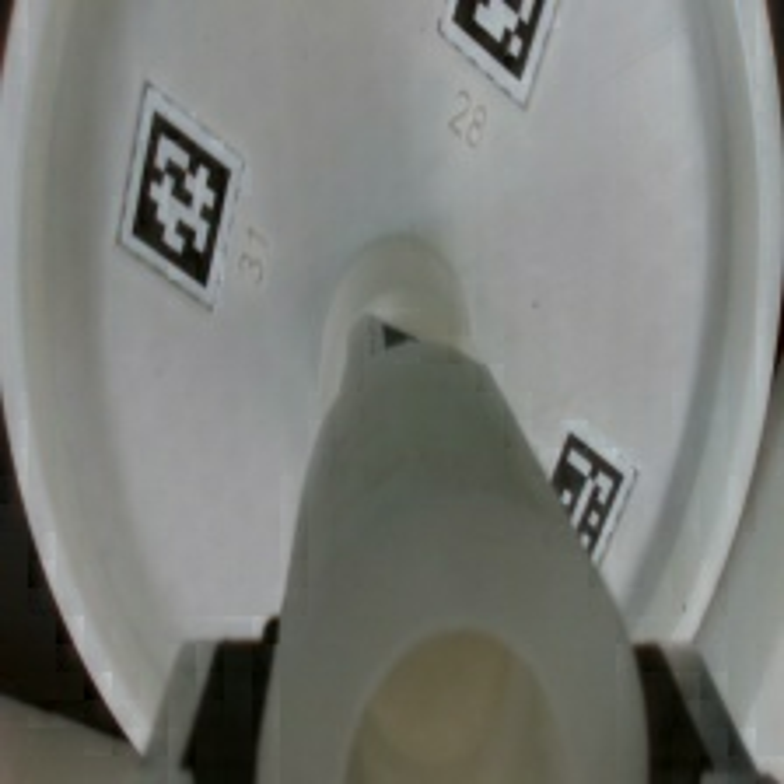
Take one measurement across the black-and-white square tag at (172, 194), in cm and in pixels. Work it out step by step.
Real size ≈ 2.6 cm
Opposite edges: (130, 186), (233, 206)
Size in pixels = √((233 − 130)² + (206 − 186)²) = 105 px
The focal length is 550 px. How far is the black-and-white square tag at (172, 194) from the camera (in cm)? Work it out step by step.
Distance = focal length × real size ÷ size in pixels = 550 × 2.6 ÷ 105 = 13.6 cm
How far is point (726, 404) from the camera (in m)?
0.165
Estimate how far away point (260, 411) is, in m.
0.159
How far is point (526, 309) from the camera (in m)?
0.156
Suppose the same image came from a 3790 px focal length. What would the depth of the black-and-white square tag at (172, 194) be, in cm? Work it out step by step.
Distance = focal length × real size ÷ size in pixels = 3790 × 2.6 ÷ 105 = 93.8 cm
